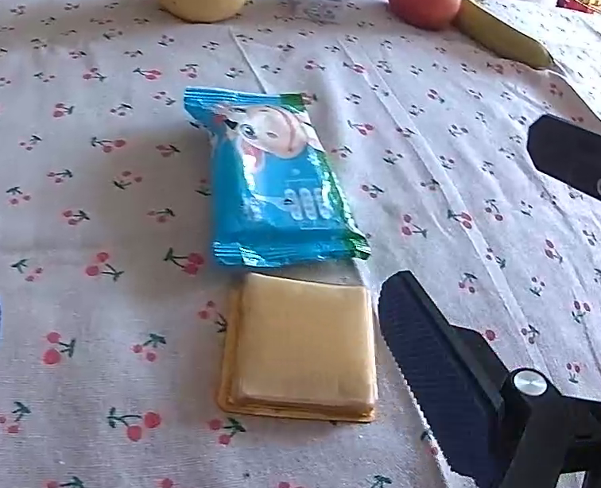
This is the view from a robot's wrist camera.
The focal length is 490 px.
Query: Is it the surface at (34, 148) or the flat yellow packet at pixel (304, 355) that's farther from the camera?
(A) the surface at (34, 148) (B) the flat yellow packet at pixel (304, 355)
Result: (A)
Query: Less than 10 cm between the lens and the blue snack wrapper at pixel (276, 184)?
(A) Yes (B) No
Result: (B)
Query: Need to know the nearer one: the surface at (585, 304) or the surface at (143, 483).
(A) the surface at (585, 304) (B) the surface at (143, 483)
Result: (B)
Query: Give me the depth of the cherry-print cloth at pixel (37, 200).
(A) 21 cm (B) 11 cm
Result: (A)
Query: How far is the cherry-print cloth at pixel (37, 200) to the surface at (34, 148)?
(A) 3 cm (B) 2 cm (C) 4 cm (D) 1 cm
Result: (C)
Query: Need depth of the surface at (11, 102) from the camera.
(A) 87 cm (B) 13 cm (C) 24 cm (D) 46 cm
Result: (C)
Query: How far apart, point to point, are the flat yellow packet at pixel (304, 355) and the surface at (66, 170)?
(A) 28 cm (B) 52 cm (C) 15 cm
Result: (C)
